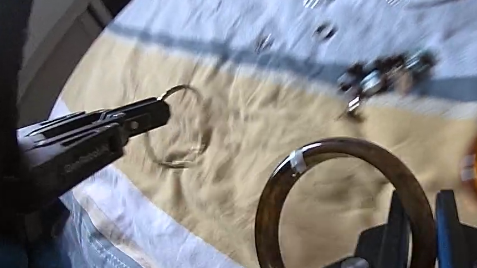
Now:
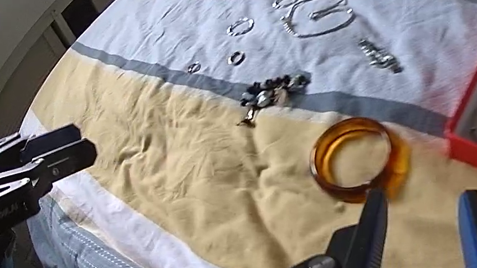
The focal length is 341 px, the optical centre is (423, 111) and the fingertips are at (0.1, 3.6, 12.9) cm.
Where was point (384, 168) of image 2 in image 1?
out of view
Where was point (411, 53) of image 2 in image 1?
out of view
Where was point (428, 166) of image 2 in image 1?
out of view
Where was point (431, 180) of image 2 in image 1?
out of view
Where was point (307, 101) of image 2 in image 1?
[438, 87]
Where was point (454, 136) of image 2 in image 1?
out of view
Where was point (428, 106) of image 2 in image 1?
out of view
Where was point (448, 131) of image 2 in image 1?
out of view
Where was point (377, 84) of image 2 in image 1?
out of view
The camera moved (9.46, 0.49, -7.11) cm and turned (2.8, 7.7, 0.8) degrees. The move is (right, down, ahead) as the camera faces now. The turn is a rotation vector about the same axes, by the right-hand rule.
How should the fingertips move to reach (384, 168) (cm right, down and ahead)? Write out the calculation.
In image 1: out of view, so can't triangulate
Depth by eye ≈ 27.4 cm
Right of the camera = (x - centre x) · depth / focal length = (384 - 423) · 27.4 / 341 = -3.1 cm
Down from the camera = (y - centre y) · depth / focal length = (168 - 111) · 27.4 / 341 = 4.6 cm
From the fingertips = (right, down, depth) - fingertips = (-3.1, 4.6, 27.4) - (0.1, 3.6, 12.9) = (-3.2, 1.0, 14.5) cm
If I closed now, would that point be between the fingertips? no
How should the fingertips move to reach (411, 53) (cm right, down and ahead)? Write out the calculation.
In image 1: out of view, so can't triangulate
Depth by eye ≈ 36.4 cm
Right of the camera = (x - centre x) · depth / focal length = (411 - 423) · 36.4 / 341 = -1.3 cm
Down from the camera = (y - centre y) · depth / focal length = (53 - 111) · 36.4 / 341 = -6.2 cm
From the fingertips = (right, down, depth) - fingertips = (-1.3, -6.2, 36.4) - (0.1, 3.6, 12.9) = (-1.4, -9.8, 23.5) cm
If I closed now, would that point be between the fingertips? no
